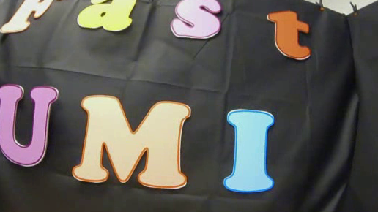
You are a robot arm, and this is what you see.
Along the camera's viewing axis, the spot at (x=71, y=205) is sixty-two centimetres out.
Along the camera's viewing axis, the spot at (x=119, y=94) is seventy-four centimetres out.
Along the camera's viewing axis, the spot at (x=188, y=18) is eighty-seven centimetres out.
